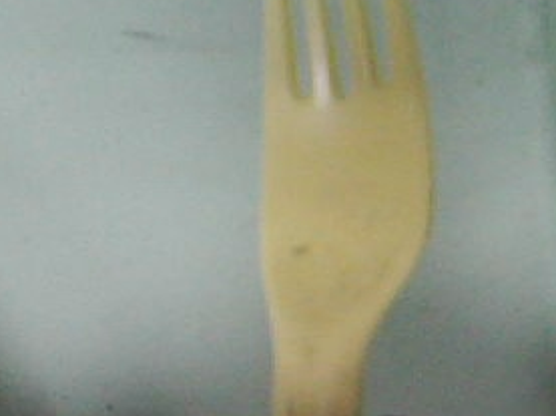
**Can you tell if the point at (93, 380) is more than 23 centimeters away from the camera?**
nope

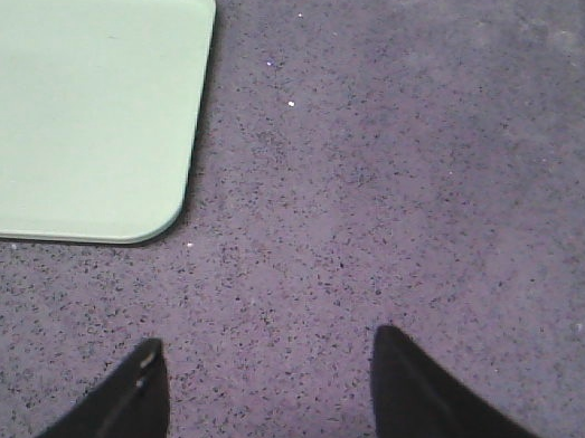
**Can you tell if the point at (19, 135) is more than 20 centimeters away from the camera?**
yep

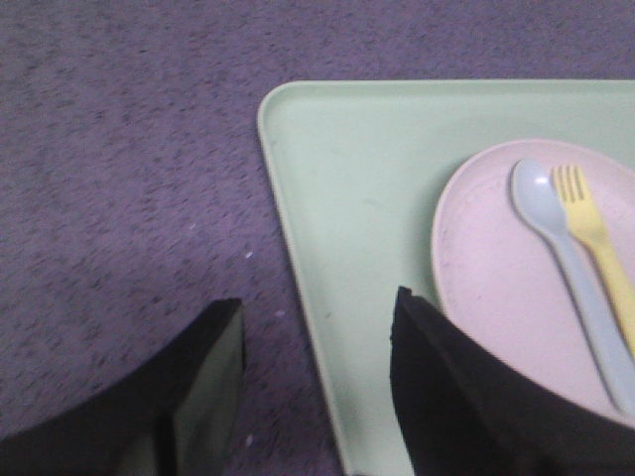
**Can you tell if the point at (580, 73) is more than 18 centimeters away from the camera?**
yep

